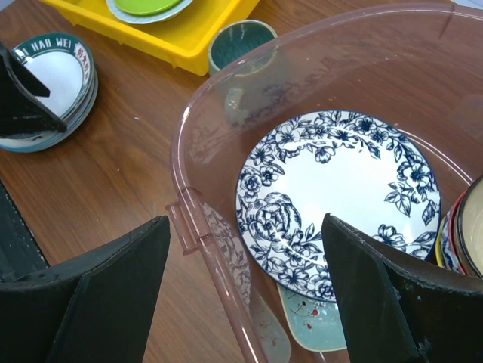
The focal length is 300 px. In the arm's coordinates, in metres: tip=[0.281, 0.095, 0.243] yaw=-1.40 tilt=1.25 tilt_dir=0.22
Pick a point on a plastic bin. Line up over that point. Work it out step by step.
Plastic bin: pixel (401, 64)
Where the gripper would land: (271, 264)
Gap right in the image ≈ 0.147 m
Gap up in the image ≈ 0.191 m
Image right, in the arm's axes = (cos(yaw), sin(yaw)) = (cos(-1.40), sin(-1.40)) = (0.170, -0.985)
Image up, in the arm's axes = (-sin(yaw), cos(yaw)) = (0.985, 0.170)
Move = gap right * image right + gap up * image up = 0.147 * (0.170, -0.985) + 0.191 * (0.985, 0.170) = (0.213, -0.112) m
New position = tip + move = (0.281, 0.095) + (0.213, -0.112) = (0.494, -0.017) m
Length of the move = sqrt(0.213^2 + (-0.112)^2) = 0.241 m
Already lined up (within 0.02 m)? 0.241 >= 0.02, so no
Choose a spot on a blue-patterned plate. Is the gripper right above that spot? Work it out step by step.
Blue-patterned plate: pixel (344, 164)
Where the gripper would land: (271, 264)
Gap right in the image ≈ 0.088 m
Gap up in the image ≈ 0.112 m
Image right, in the arm's axes = (cos(yaw), sin(yaw)) = (cos(-1.40), sin(-1.40)) = (0.170, -0.985)
Image up, in the arm's axes = (-sin(yaw), cos(yaw)) = (0.985, 0.170)
Move = gap right * image right + gap up * image up = 0.088 * (0.170, -0.985) + 0.112 * (0.985, 0.170) = (0.125, -0.068) m
New position = tip + move = (0.281, 0.095) + (0.125, -0.068) = (0.406, 0.027) m
Length of the move = sqrt(0.125^2 + (-0.068)^2) = 0.142 m
Lined up (within 0.02 m)? 0.142 >= 0.02, so no
